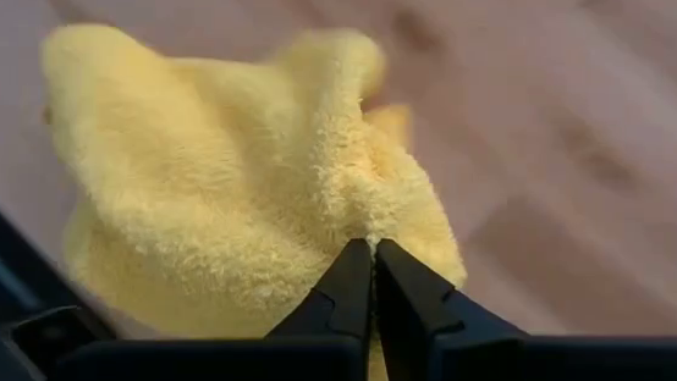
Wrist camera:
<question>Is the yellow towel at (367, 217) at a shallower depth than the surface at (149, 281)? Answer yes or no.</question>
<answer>Yes.</answer>
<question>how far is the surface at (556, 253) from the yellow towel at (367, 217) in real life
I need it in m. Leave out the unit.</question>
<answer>0.150</answer>
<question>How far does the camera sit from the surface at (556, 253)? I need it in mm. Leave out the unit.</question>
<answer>215</answer>
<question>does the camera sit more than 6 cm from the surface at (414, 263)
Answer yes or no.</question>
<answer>Yes.</answer>
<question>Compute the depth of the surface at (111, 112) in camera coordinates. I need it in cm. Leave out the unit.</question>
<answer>15.5</answer>
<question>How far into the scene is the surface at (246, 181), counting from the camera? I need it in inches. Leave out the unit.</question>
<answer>5.6</answer>
